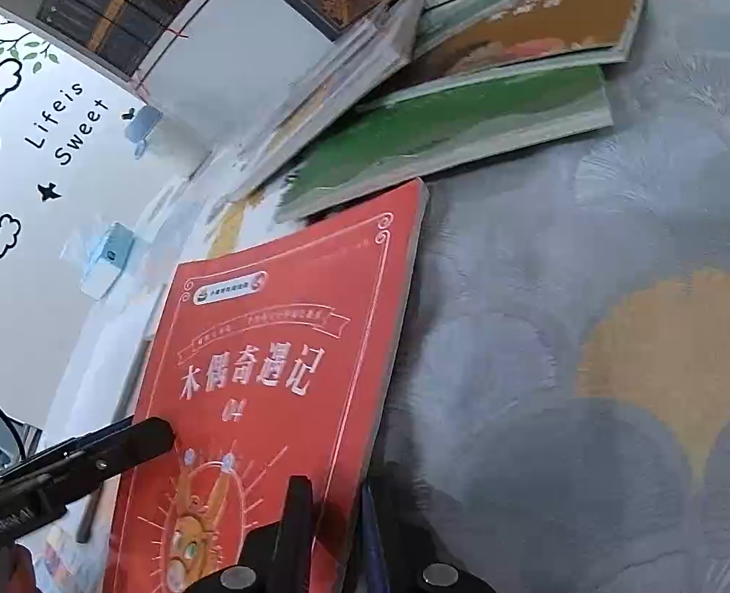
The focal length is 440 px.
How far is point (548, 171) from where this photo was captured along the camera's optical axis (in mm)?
142

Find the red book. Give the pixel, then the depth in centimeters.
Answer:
[287, 313], 18.0 centimeters

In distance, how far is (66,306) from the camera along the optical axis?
4.674 ft

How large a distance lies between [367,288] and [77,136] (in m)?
2.029

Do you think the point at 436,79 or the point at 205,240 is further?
the point at 205,240

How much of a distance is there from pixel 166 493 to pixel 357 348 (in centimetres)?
11.5

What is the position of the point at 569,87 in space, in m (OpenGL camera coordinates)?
(0.077, 0.082, -0.142)

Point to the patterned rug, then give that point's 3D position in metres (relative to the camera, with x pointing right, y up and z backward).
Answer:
[684, 369], at (0.073, -0.013, -0.081)

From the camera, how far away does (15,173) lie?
4.406ft

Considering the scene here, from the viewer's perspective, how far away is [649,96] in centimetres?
12.6

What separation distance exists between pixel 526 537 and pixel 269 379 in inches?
4.44

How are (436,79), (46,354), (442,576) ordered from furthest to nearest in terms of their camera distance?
(46,354) > (436,79) > (442,576)

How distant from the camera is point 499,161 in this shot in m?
0.160

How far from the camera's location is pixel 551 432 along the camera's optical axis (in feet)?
0.312

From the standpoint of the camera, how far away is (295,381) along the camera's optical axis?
156 mm

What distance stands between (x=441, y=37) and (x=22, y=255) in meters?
1.720

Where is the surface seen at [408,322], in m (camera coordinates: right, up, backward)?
(0.015, -0.008, -0.147)

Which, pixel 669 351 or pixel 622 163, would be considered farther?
pixel 622 163

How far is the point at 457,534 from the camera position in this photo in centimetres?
9.5
